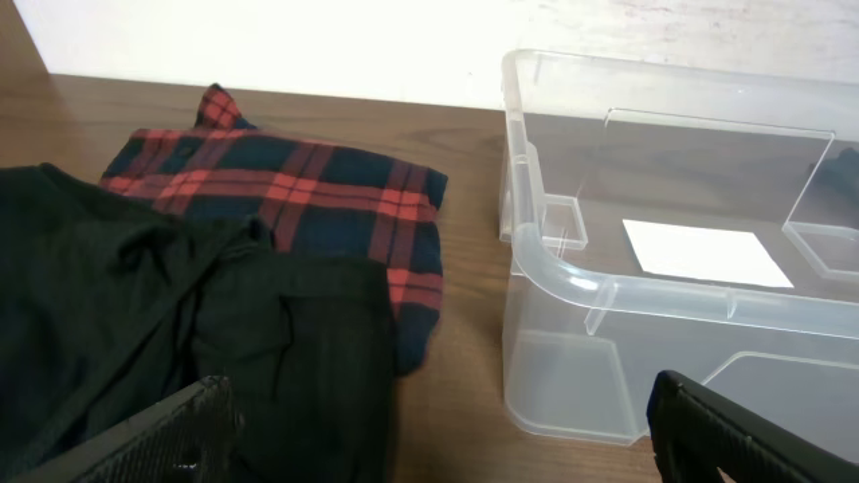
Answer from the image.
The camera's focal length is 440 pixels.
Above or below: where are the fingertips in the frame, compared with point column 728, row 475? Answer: Above
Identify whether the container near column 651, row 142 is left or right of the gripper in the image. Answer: Right
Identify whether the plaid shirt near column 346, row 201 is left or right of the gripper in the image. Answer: Left
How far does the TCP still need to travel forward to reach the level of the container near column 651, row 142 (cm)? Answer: 30.8 centimeters
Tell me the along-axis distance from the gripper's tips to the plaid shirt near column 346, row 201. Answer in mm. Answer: 230 millimeters
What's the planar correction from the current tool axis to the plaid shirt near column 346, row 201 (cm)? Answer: Left: 6.3 centimeters and down: 4.2 centimeters
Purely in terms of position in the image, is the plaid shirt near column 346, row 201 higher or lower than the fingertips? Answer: Higher
